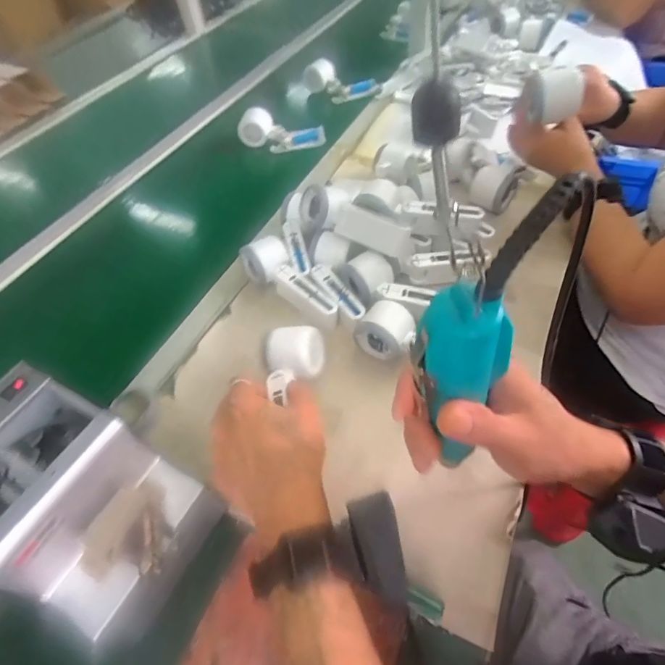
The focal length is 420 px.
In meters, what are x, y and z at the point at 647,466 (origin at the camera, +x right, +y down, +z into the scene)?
(0.211, 0.090, 0.283)

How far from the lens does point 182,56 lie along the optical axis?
52.39 inches

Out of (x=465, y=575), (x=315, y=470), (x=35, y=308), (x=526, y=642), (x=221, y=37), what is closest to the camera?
(x=315, y=470)

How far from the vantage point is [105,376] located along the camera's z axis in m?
0.89

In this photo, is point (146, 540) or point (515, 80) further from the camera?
point (515, 80)

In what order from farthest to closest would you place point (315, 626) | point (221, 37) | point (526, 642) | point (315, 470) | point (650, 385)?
point (221, 37), point (650, 385), point (526, 642), point (315, 470), point (315, 626)

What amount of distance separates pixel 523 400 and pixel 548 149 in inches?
17.26

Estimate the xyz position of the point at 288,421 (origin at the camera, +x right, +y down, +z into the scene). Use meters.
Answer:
(-0.035, 0.071, 0.337)

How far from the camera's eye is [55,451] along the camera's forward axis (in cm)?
37.0

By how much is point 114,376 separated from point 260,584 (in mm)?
749

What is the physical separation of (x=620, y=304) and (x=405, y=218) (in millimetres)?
296

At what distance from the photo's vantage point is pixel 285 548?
272mm

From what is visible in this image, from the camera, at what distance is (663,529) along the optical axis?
27.6cm

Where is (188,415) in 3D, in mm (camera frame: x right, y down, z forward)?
(-165, 95, 485)

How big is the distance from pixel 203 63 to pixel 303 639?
5.157 feet

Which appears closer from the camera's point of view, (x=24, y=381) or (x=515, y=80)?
(x=24, y=381)

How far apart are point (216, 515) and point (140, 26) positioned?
5.886ft

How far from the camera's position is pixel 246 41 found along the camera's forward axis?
1.28 m

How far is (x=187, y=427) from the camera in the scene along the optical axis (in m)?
0.48

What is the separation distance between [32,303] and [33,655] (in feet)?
1.99

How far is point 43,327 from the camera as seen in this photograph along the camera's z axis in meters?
0.80

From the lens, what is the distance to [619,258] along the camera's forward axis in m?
0.55

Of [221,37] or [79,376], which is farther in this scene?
[221,37]
